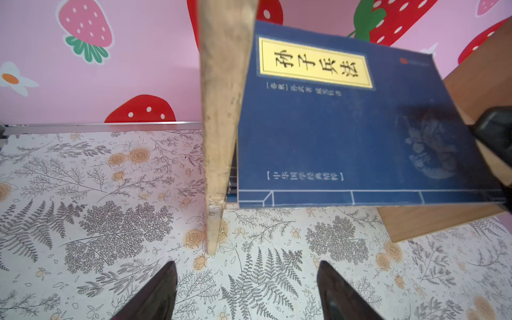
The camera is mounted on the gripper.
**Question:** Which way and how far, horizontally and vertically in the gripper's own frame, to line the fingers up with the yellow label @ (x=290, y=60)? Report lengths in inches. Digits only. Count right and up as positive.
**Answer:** 1.4, 3.8

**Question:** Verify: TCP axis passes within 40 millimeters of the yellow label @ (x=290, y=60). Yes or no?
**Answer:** no

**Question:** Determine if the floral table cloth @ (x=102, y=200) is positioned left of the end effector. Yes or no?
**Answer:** yes

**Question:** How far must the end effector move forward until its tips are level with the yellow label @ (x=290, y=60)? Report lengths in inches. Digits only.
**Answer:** 4.0

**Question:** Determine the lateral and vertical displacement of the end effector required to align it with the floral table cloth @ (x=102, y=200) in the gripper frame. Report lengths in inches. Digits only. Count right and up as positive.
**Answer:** -10.2, -4.1

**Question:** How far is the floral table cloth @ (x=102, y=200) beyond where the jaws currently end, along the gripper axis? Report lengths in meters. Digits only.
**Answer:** 0.205

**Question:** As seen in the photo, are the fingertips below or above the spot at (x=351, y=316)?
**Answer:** above

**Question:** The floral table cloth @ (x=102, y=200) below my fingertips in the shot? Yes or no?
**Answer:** no

